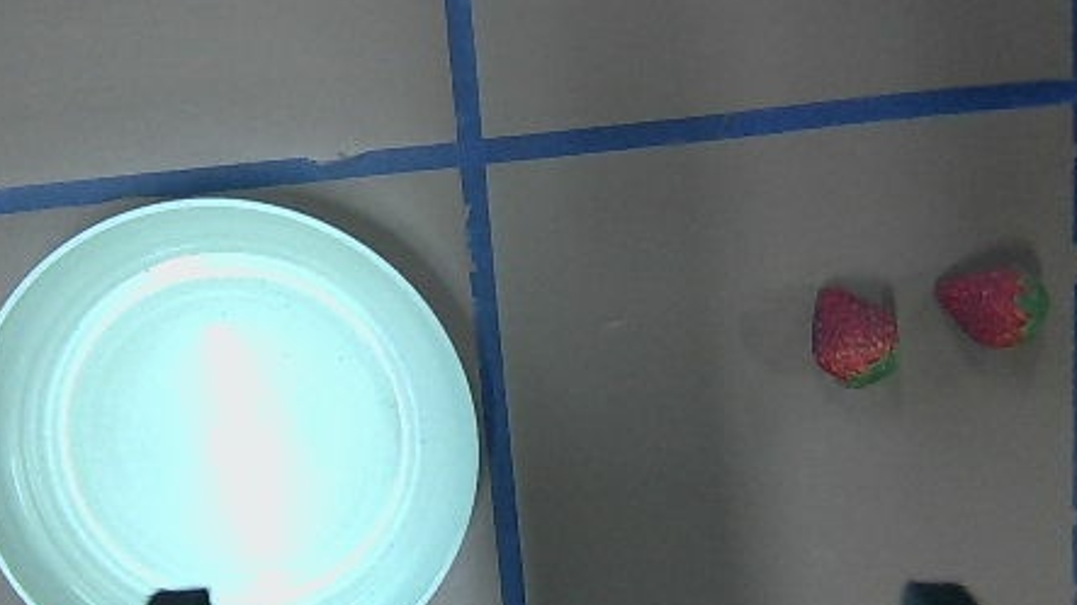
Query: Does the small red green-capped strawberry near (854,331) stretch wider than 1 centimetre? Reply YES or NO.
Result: YES
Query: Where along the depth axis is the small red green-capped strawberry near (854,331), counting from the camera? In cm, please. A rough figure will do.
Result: 43 centimetres
